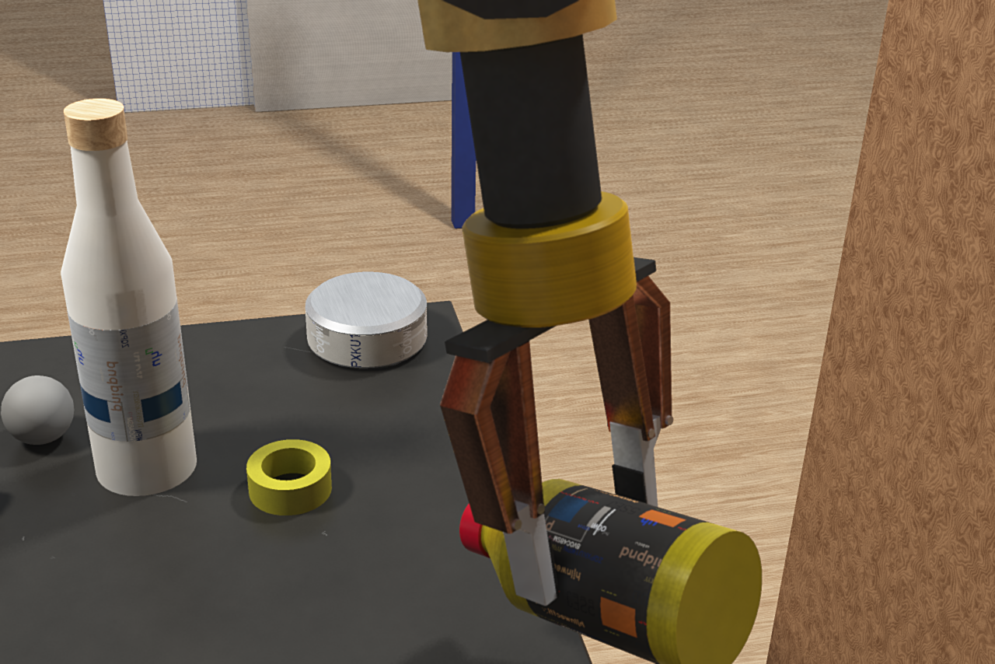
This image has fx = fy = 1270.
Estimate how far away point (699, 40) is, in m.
3.925
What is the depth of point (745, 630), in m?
0.566
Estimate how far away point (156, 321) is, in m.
0.706
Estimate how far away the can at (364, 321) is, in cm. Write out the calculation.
Physical size ≈ 8.2 cm
Edges: (306, 321), (426, 321)
Size in the image = 426 − 306 = 120 px
Distance from the camera = focal length × physical size ÷ size in the image = 1270 × 8.2 ÷ 120 = 86.8 cm
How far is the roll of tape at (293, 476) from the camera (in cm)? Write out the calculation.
Physical size ≈ 4.7 cm
Edges: (248, 480), (330, 474)
Size in the image = √((330 − 248)² + (480 − 474)²) = 82 px
Distance from the camera = focal length × physical size ÷ size in the image = 1270 × 4.7 ÷ 82 = 72.8 cm
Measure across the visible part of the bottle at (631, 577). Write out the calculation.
Physical size ≈ 15.1 cm
Edges: (459, 527), (757, 614)
Size in the image = √((757 − 459)² + (614 − 527)²) = 310 px
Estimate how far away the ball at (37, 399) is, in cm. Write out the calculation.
Physical size ≈ 4.2 cm
Edges: (37, 375), (37, 444)
Size in the image = 444 − 375 = 69 px
Distance from the camera = focal length × physical size ÷ size in the image = 1270 × 4.2 ÷ 69 = 77.3 cm
